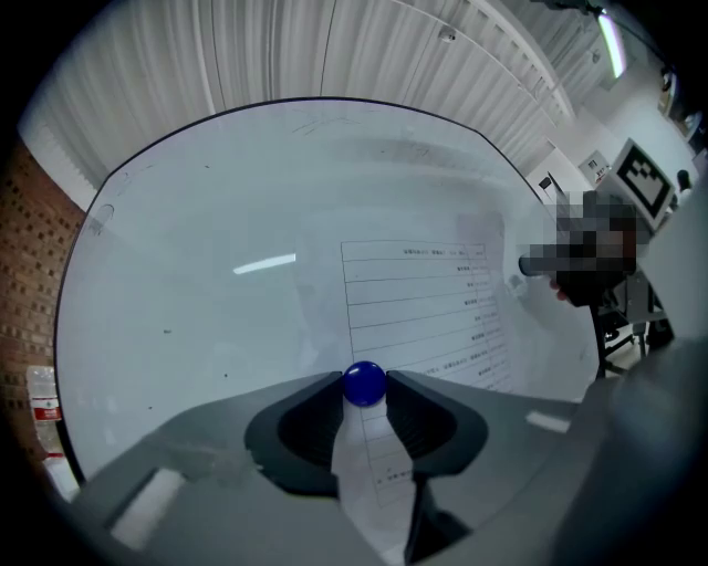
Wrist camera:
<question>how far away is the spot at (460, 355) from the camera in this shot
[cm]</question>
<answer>Somewhere near 13.1 cm.</answer>
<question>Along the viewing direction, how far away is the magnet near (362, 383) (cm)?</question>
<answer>9.8 cm.</answer>
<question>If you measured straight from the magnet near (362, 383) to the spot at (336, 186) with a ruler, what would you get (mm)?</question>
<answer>About 178 mm, straight-line.</answer>
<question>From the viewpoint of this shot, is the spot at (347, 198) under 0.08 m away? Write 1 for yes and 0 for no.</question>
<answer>0</answer>
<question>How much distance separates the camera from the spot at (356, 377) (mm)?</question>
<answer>99 mm from the camera.</answer>
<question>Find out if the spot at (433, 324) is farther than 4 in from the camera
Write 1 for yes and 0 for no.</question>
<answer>1</answer>
